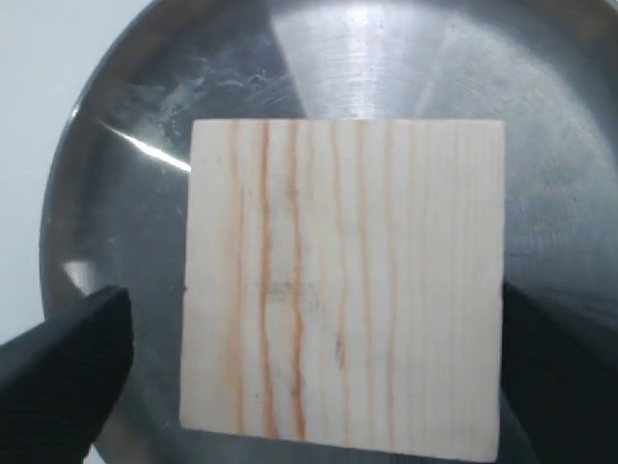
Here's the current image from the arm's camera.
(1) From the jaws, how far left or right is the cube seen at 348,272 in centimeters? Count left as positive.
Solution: -0.8
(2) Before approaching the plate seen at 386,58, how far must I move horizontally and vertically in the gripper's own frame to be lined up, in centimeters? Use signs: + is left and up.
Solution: [-3.0, 6.2]
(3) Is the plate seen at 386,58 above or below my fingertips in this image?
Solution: above
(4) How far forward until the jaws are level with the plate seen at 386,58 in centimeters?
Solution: 10.2
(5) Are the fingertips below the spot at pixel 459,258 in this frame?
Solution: yes
